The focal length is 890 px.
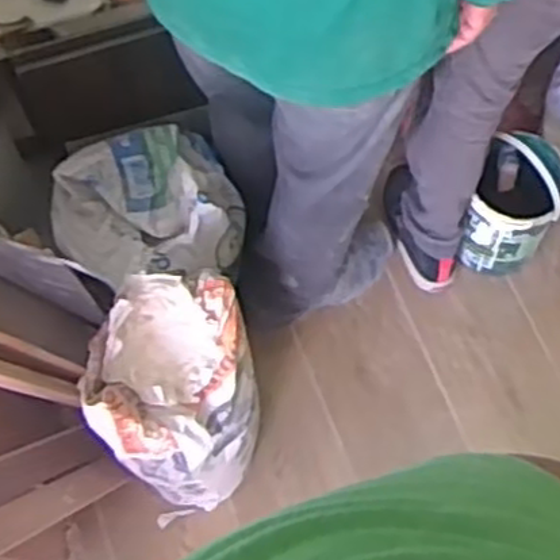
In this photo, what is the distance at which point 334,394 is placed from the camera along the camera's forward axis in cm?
152.5

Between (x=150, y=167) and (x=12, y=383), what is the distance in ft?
1.228

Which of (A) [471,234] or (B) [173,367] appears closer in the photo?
(B) [173,367]

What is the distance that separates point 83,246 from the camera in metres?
1.336

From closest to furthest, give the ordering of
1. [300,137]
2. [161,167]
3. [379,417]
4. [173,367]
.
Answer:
[300,137] → [173,367] → [161,167] → [379,417]

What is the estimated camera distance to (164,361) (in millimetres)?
1188

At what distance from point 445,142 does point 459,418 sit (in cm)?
49.4

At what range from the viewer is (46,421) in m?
1.395

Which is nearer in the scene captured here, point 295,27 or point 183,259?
point 295,27

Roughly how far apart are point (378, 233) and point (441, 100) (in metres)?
0.413

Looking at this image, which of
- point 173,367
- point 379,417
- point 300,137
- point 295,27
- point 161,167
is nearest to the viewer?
point 295,27

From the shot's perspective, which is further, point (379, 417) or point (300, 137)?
point (379, 417)

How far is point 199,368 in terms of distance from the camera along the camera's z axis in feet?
3.912

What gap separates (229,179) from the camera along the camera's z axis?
4.535 ft

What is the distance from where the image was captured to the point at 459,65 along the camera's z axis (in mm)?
1163

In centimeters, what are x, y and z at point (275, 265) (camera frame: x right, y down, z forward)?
(-0.6, -2.1, 135.4)

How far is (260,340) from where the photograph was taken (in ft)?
5.142

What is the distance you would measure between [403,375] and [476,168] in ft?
1.348

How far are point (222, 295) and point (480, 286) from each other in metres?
0.593

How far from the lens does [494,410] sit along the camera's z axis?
4.949 feet

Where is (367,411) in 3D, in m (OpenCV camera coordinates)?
(0.147, 0.221, 1.491)

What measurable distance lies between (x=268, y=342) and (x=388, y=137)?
2.088 ft

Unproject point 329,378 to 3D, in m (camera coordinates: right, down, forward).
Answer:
(0.086, 0.169, 1.536)
